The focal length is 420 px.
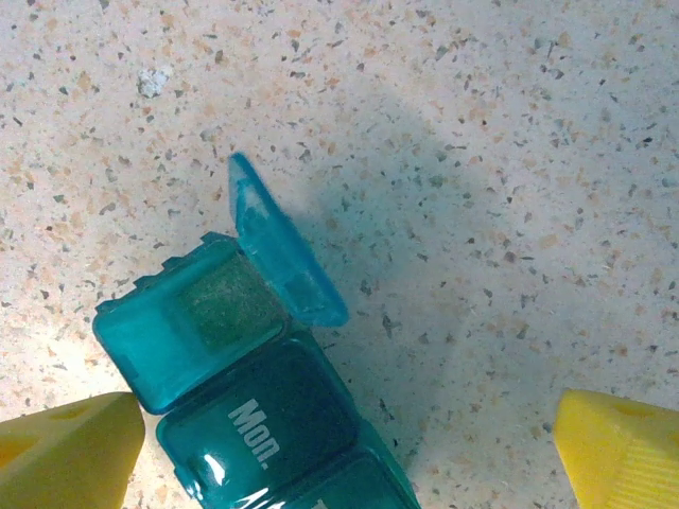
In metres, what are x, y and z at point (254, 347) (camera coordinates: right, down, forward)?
(-0.019, 0.019, 0.091)

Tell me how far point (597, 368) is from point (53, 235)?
155 mm

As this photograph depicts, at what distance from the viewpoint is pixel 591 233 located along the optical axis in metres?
0.115

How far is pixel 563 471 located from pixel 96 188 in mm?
152

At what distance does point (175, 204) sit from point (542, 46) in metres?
0.111

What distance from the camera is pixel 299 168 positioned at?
0.375 ft

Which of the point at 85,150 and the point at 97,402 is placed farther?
the point at 85,150

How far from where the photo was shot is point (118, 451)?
8.5cm

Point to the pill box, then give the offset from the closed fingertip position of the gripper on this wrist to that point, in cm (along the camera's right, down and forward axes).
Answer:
[133, 345], offset (-4.6, -1.6, -0.5)

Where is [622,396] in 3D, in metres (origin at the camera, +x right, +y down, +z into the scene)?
(0.079, 0.038, 0.115)

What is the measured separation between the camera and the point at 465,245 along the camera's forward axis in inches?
4.51

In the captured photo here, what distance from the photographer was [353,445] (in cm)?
9.3

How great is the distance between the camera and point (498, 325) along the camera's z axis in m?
0.115

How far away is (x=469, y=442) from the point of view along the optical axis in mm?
114

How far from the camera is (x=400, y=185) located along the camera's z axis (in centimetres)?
11.4

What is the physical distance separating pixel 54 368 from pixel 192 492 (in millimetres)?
56

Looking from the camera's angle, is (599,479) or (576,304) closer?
(599,479)

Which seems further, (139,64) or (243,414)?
(139,64)
